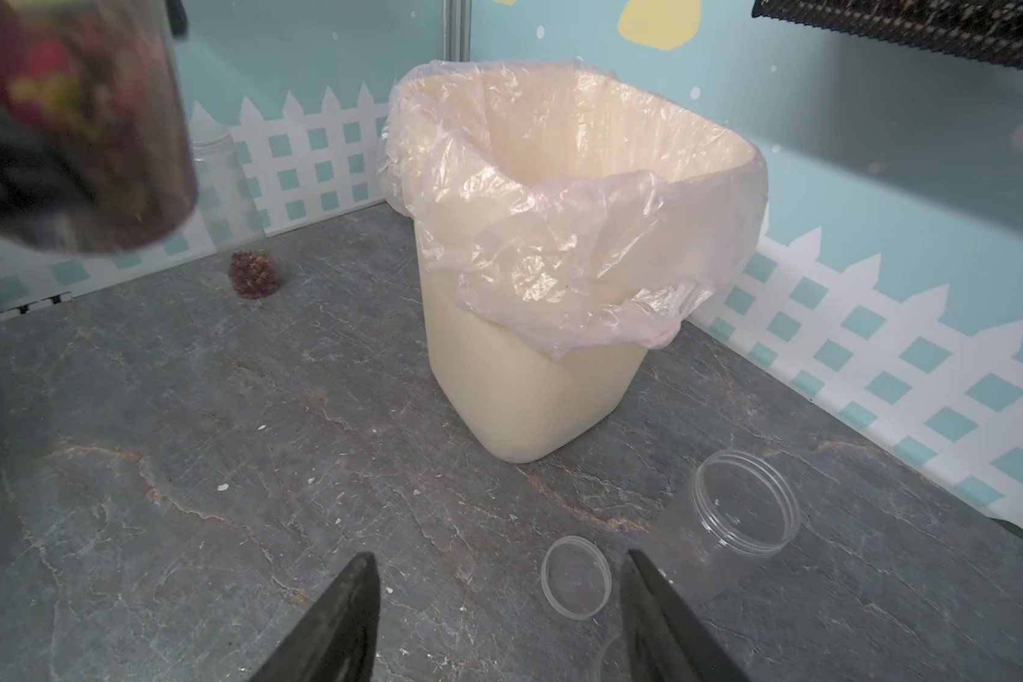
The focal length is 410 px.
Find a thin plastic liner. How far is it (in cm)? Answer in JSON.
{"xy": [582, 201], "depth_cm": 18.8}
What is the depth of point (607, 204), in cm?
18.6
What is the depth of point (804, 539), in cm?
38.1
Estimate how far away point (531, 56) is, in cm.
64.9
